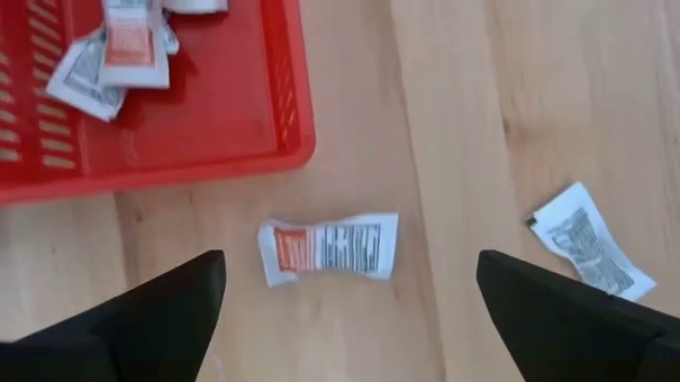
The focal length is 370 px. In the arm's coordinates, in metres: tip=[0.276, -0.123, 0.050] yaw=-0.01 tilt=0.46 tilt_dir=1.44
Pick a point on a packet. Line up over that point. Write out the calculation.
Packet: at (328, 247)
Going straight down, the gripper lands at: (339, 261)
Error right in the image ≈ -0.005 m
Error up in the image ≈ 0.006 m
Image right, in the arm's axes = (cos(yaw), sin(yaw)) = (cos(-0.01), sin(-0.01)) = (1.000, -0.010)
Image up, in the arm's axes = (-sin(yaw), cos(yaw)) = (0.010, 1.000)
Move = error right × image right + error up × image up = -0.005 × (1.000, -0.010) + 0.006 × (0.010, 1.000) = (-0.005, 0.006) m
Target = tip + move = (0.276, -0.123) + (-0.005, 0.006) = (0.271, -0.117) m
Length of the move = √((-0.005)² + 0.006²) = 0.008 m
Lined up already (within 0.02 m)? 0.008 < 0.02, so yes
